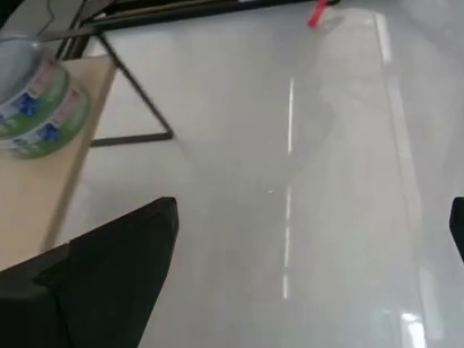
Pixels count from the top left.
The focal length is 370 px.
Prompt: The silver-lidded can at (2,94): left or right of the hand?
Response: left

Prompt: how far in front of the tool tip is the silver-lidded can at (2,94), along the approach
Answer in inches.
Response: 6.4

